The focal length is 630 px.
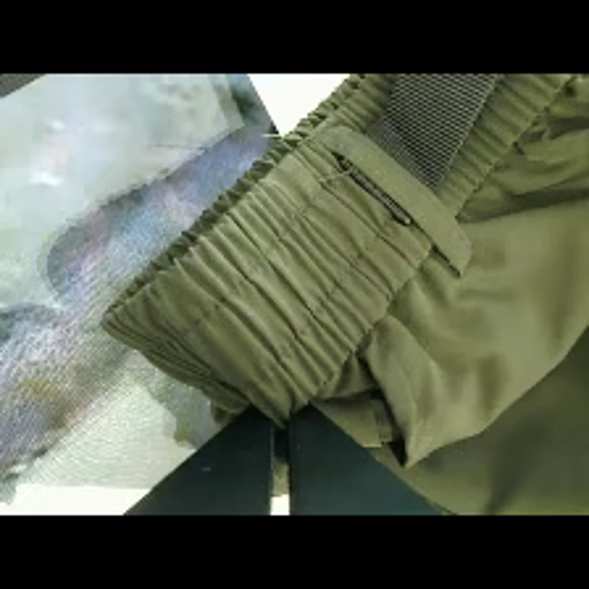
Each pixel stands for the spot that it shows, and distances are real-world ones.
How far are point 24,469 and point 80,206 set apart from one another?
0.07 metres

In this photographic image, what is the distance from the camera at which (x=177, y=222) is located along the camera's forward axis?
18.1 cm

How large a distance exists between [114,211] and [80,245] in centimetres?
1.3

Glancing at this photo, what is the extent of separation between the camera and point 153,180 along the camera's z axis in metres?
0.18

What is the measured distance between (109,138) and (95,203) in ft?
0.06

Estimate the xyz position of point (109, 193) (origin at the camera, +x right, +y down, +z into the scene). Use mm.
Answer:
(-44, -30, 169)

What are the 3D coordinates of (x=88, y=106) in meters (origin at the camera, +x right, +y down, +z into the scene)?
(-0.048, -0.051, 0.162)

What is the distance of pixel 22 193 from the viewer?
157 mm

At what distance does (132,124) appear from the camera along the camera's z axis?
0.17 m

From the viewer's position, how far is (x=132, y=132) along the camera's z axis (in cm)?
17.0

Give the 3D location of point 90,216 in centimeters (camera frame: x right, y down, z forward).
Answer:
(-4.8, -2.3, 16.7)

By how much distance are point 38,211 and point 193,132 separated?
4.9 centimetres

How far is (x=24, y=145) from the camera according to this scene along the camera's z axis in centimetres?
15.5

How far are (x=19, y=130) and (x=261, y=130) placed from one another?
7.2cm

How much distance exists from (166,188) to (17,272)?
0.05 m

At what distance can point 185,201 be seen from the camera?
0.18m

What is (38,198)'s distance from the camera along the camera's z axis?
159 millimetres

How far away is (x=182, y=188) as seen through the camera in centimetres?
18.1
